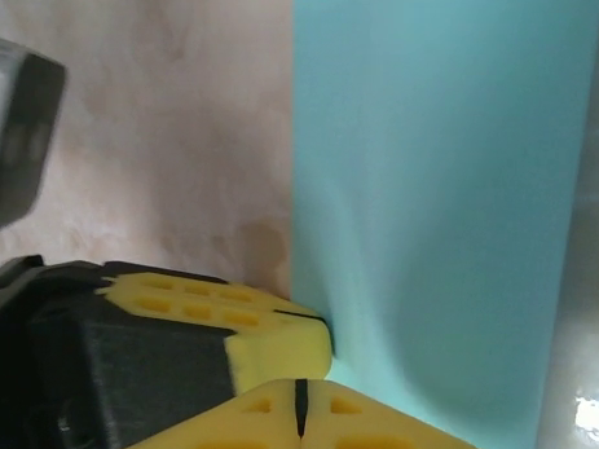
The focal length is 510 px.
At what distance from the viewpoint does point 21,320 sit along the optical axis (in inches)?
4.87

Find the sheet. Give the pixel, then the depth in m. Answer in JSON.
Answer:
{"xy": [443, 159], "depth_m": 0.113}

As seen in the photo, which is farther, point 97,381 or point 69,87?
point 69,87

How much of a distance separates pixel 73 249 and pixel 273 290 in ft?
0.54

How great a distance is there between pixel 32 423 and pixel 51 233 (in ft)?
0.67

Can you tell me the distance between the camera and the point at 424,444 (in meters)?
0.07

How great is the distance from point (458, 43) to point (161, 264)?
15.8 cm

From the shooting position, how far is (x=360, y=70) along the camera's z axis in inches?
5.06

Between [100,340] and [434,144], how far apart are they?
0.09 metres

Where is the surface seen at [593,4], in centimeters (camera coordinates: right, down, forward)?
(5.3, -4.0, 9.0)

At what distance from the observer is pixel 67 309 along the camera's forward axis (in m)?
0.12

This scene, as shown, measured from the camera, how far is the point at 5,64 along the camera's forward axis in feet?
0.33

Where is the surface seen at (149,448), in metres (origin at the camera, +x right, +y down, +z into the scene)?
(-0.020, 0.030, 0.067)

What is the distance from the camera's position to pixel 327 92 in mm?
137

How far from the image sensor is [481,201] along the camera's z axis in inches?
4.35

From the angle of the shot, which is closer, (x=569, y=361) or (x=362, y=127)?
(x=569, y=361)

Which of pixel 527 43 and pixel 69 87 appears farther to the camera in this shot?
pixel 69 87

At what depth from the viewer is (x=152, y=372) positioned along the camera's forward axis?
12.0 centimetres
